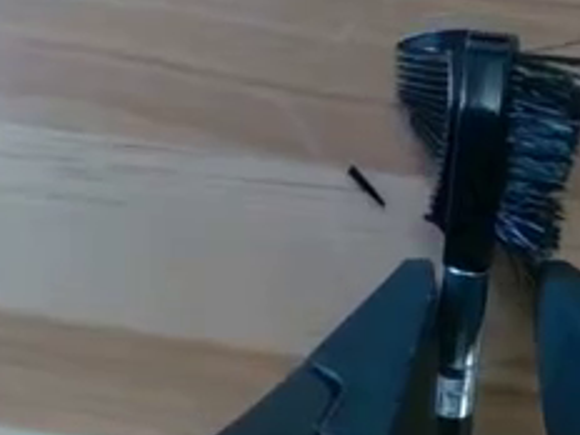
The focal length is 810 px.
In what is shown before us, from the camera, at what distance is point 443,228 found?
9.5 centimetres

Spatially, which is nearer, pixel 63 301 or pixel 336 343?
pixel 336 343

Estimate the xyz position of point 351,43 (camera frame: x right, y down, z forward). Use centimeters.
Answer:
(0.8, -2.1, 9.7)

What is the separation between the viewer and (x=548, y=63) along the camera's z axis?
94 mm

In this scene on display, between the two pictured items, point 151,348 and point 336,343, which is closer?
point 336,343

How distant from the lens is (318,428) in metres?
0.065

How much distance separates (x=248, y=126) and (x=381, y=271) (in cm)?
2.5

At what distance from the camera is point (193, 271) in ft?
0.355

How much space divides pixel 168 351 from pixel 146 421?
1.1 centimetres

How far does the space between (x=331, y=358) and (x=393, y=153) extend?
0.108 feet

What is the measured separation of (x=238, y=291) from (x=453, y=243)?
0.030 m

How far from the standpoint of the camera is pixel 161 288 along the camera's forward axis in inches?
4.31

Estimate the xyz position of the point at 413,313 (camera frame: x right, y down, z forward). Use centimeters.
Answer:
(1.4, 1.0, 8.7)

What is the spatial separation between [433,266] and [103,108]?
4.5 cm

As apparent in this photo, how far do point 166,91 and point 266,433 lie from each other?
0.051 m

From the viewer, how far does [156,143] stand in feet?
0.342

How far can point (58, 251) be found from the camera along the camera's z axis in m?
0.110

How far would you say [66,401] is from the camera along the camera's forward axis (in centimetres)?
11.6

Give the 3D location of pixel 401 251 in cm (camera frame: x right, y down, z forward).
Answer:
(1.5, 0.4, 10.4)

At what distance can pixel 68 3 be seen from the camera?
101 millimetres
